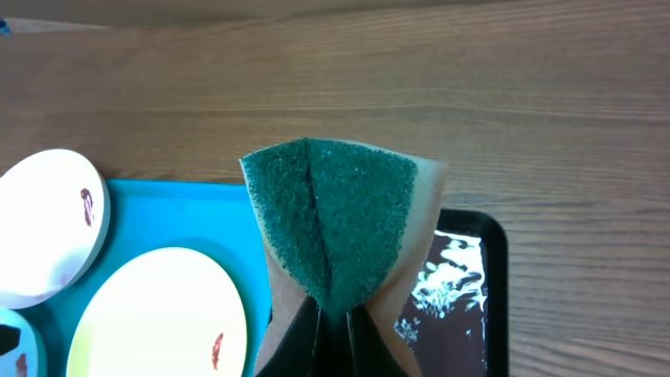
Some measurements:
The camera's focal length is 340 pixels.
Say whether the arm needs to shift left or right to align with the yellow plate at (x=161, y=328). I'm going with left.
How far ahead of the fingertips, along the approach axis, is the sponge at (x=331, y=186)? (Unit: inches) About 0.6 in, forward only.
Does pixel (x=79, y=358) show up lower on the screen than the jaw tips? Yep.
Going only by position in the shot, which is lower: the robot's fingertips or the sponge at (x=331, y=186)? In the shot, the robot's fingertips appear lower than the sponge at (x=331, y=186).
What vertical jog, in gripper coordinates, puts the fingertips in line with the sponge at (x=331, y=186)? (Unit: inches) The up/down move of the end effector in its own frame that lines it up with the sponge at (x=331, y=186) is 1.2 in up.
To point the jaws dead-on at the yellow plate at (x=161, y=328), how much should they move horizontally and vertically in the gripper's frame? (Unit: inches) The gripper should go 6.8 in to the left and 7.8 in down.
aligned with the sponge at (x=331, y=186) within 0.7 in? Nope
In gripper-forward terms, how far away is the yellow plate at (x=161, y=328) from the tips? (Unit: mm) Close to 176 mm.
